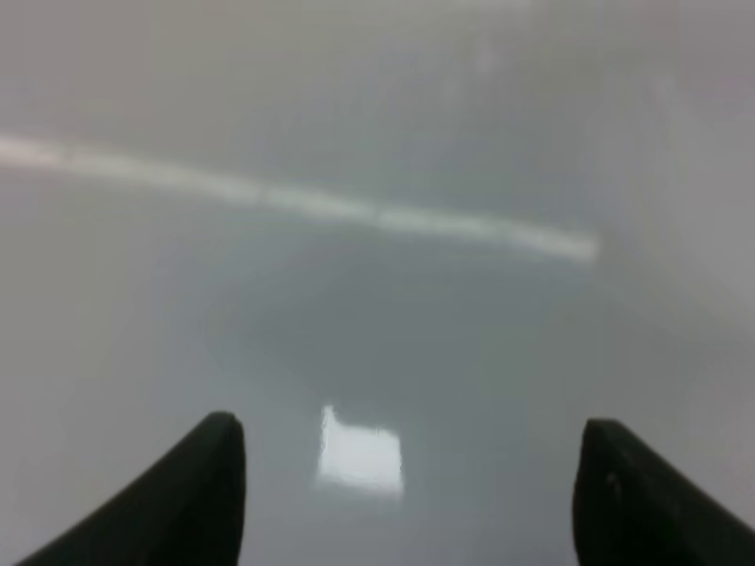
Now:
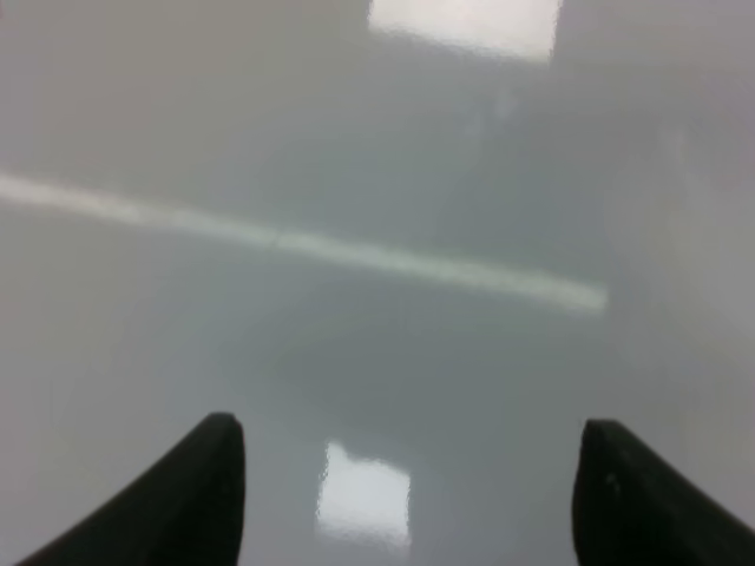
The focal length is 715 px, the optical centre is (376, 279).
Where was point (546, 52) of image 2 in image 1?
out of view
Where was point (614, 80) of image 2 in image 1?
[605, 19]
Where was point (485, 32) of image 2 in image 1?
out of view
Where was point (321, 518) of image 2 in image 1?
[316, 482]
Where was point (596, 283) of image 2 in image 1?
[589, 235]
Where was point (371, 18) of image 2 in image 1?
out of view
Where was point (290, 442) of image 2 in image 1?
[281, 409]
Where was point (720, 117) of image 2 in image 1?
[716, 55]
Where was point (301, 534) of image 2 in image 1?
[296, 498]
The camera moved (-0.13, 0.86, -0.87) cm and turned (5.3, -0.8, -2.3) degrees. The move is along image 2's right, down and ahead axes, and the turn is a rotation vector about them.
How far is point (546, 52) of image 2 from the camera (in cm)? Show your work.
Match in image 1: out of view, so can't triangulate
Depth by eye ≈ 23.9 cm
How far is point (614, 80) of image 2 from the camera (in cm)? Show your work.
Match in image 1: (605, 19)
Lens distortion: small
Corrected for the turn = (605, 19) rotated by (-5.3, 0.8, 2.3) degrees = (618, 100)
Parallax in y = 100 - 80 = 20 px
Pixels from centre = 100 - 279 = -179 px
Depth = (focal length × move down - pixels from centre × move ahead) / parallax = (715 × 0.86 - (-179) × (-0.87)) / 20 = (614.9 - 155.73) / 20 = 459.17 / 20 = 23.0 cm
